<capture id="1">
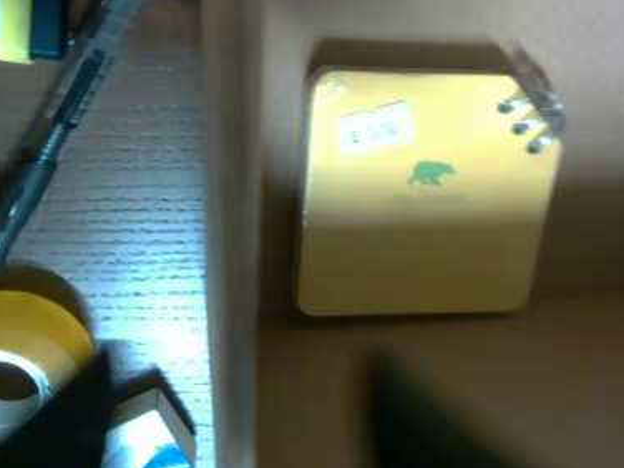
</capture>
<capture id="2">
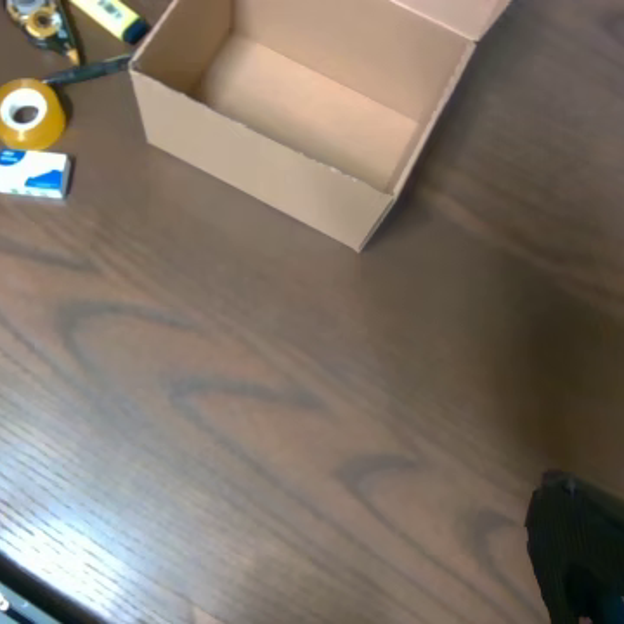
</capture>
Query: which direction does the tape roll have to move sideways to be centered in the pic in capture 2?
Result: right
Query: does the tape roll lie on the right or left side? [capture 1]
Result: left
